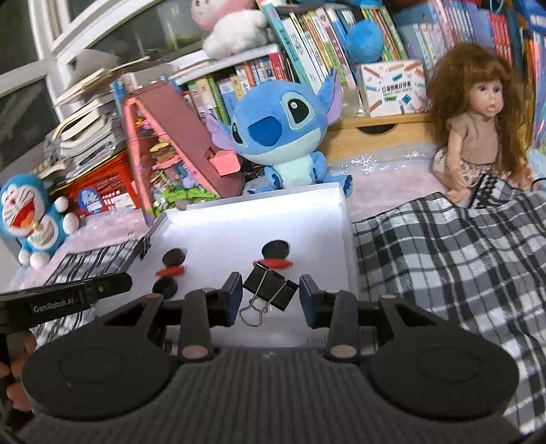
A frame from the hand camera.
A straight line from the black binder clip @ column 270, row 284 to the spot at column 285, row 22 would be 45.6cm long.
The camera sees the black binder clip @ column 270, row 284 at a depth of 15.0cm.
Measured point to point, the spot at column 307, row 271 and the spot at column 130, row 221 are 41.0cm apart.
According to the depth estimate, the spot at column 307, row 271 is 27.3cm from the camera.
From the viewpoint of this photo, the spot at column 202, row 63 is 40.5cm away.
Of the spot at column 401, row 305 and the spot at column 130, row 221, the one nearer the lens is the spot at column 401, row 305.
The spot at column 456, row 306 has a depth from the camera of 18.2cm.
